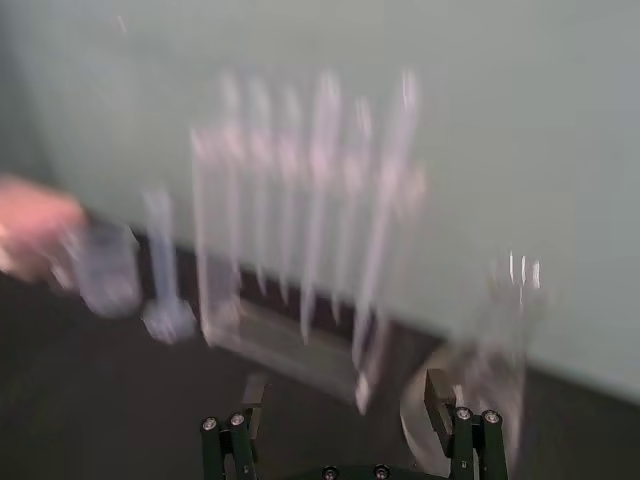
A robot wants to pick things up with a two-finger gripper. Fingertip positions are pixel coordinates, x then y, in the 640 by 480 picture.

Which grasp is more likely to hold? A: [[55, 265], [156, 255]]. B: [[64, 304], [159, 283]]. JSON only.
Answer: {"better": "A", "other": "slips"}

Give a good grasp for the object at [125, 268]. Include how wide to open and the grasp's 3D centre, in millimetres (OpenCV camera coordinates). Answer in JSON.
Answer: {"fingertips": [[61, 276], [150, 258]], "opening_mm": 77, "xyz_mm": [-206, 20, 374]}

